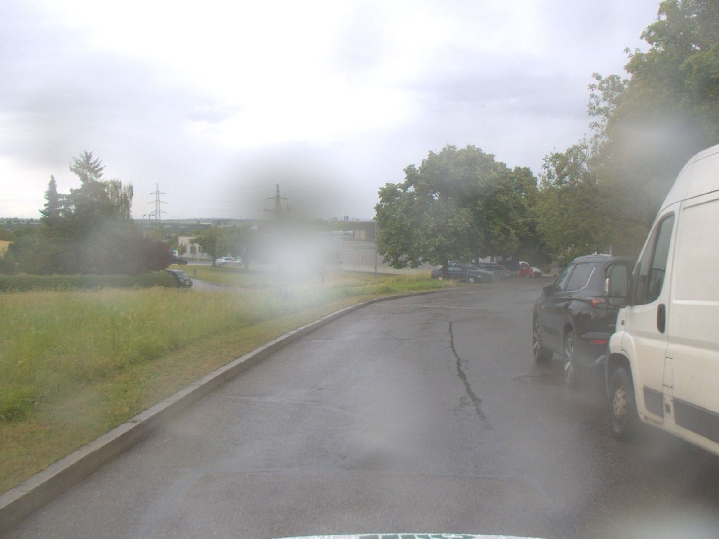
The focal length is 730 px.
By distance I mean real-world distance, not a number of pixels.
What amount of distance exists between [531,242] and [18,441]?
76.3 m

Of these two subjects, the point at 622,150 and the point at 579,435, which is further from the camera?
the point at 622,150

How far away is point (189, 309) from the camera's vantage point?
1630 cm

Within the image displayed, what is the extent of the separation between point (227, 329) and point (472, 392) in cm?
664

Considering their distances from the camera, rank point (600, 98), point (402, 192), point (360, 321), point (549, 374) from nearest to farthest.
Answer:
point (549, 374) → point (600, 98) → point (360, 321) → point (402, 192)

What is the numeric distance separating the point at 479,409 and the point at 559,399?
118 centimetres

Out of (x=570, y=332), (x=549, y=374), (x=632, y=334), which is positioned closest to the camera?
(x=632, y=334)

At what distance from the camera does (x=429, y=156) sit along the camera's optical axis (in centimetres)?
4729

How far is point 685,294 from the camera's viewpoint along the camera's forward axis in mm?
5875

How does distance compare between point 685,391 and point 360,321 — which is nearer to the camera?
point 685,391

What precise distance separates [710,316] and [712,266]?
34 centimetres

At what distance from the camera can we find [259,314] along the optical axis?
1732cm

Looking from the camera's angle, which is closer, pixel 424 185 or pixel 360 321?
pixel 360 321

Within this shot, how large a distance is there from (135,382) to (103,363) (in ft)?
1.85

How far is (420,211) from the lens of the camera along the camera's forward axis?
4794 centimetres

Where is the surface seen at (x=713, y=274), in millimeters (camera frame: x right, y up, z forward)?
(2442, -35, 4944)

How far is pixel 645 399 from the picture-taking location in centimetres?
607

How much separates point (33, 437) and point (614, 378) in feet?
17.2

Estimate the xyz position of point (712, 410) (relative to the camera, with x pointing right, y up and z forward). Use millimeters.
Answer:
(2444, -931, 4962)

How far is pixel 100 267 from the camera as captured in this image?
7925 centimetres

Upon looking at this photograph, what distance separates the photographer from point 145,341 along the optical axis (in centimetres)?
1070

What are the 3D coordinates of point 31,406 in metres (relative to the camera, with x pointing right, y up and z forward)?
(-3.10, -1.23, 6.95)

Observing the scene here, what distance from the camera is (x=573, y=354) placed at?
31.6 feet
